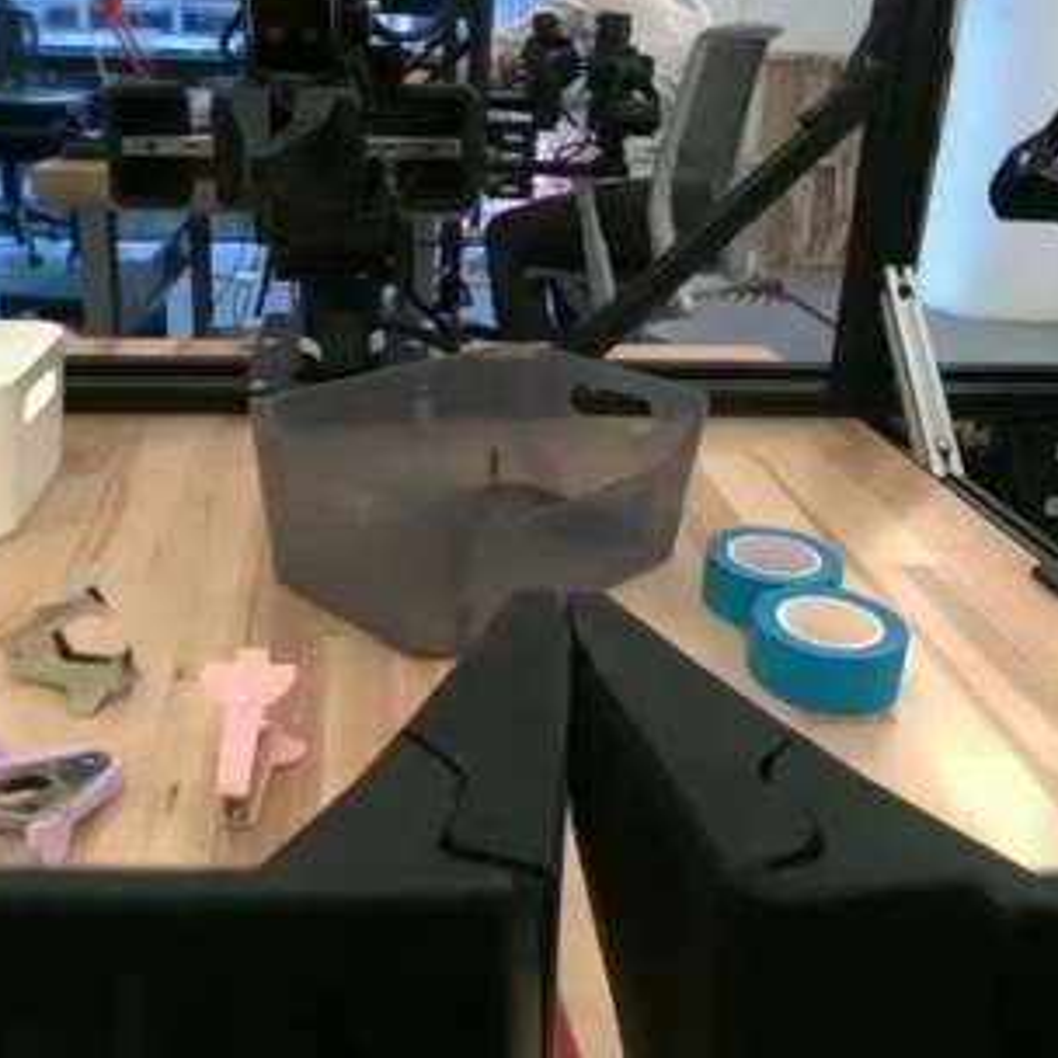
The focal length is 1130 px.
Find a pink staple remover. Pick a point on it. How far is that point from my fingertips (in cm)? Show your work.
Where the fingertips would meet: pixel (568, 641), depth ≈ 11.0 cm
Pink staple remover: pixel (252, 680), depth ≈ 38.0 cm
Ahead = object depth − fingertip depth = 38.0 − 11.0 = 27.0 cm
Right of the fingertips ≈ -8.1 cm
Down from the fingertips ≈ 6.0 cm
Distance = √(ahead² + right² + down²) = √(27.0² + (-8.1)² + 6.0²) = 28.8 cm
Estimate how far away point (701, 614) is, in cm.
51.5
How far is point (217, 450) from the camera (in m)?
0.69
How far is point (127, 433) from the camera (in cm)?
70.8
